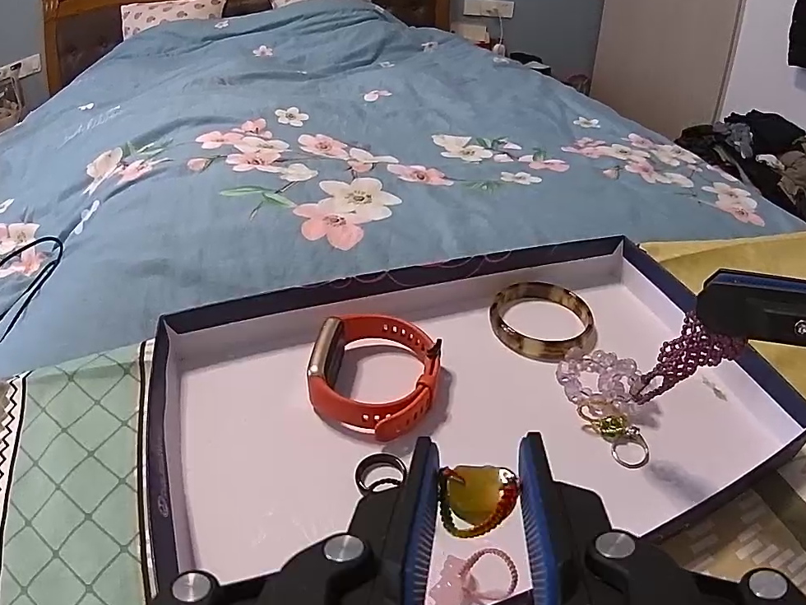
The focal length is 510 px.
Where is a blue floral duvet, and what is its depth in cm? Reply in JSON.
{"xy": [321, 183], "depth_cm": 55.7}
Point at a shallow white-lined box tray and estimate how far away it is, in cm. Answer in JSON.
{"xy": [248, 476], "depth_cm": 20.1}
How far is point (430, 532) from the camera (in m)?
0.098
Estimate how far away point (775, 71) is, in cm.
149.8
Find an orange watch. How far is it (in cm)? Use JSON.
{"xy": [390, 421], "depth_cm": 21.6}
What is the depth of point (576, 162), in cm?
81.0
